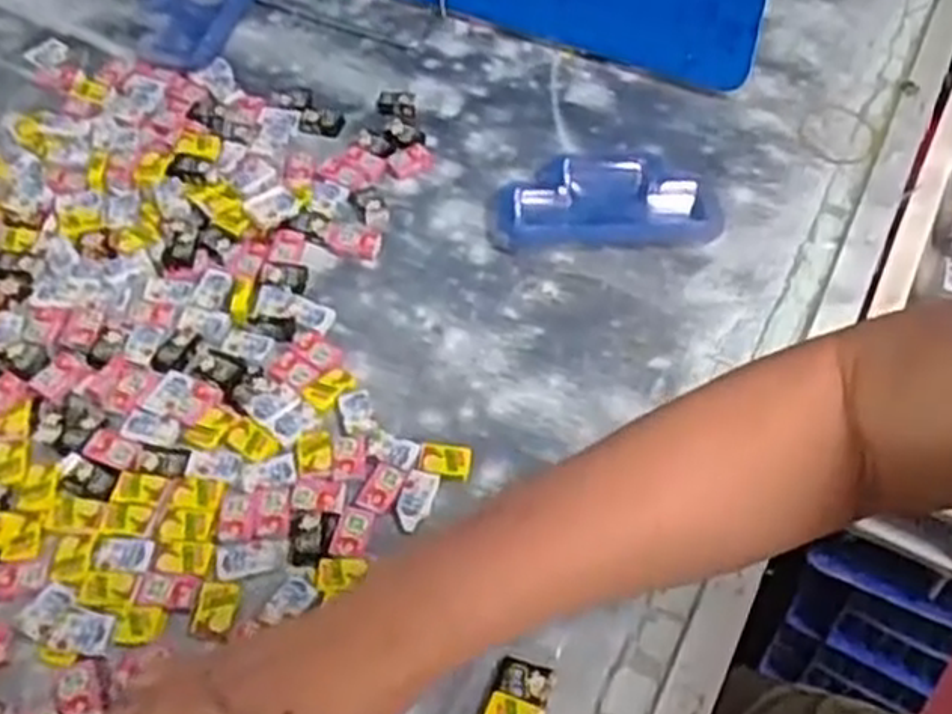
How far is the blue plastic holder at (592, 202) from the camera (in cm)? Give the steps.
Edges: (491, 206), (715, 199)
True size ≈ 14.5 cm
Size in the image = √((715 - 491)² + (206 - 199)²) = 224 px
Focal length ≈ 1050 px
Distance from the camera = focal length × true size / size in the image = 1050 × 14.5 / 224 = 68.0 cm
